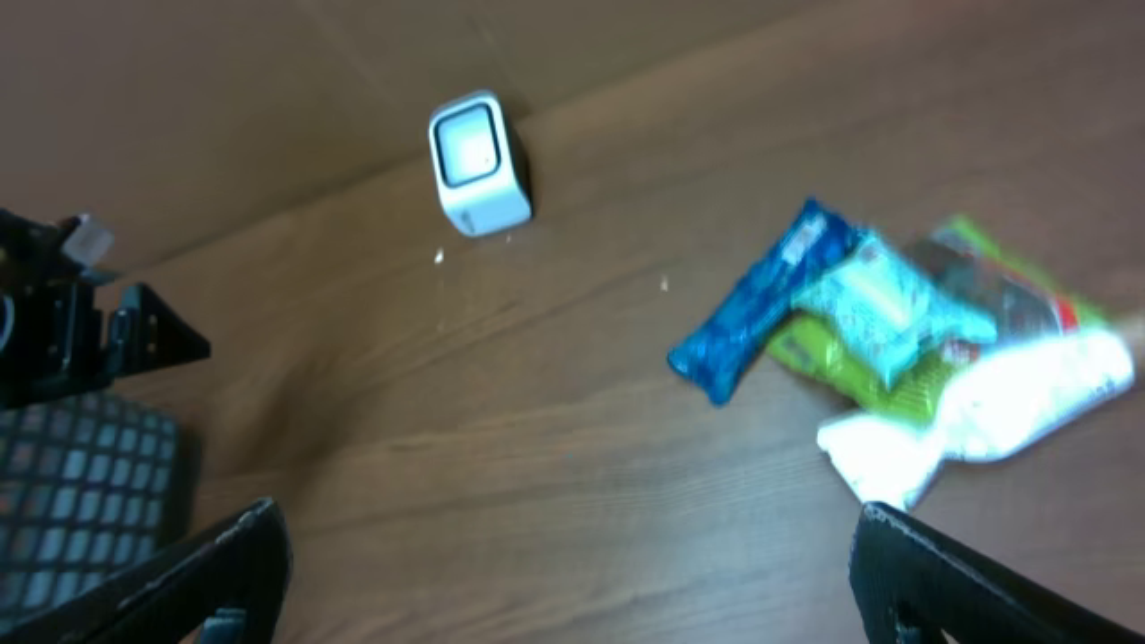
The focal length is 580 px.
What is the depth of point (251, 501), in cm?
64.1
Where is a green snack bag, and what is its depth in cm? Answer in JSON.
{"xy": [992, 279], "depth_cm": 39.8}
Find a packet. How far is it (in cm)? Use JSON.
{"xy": [709, 358], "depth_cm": 47.5}
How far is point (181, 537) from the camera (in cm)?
64.8
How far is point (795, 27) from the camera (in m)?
0.61
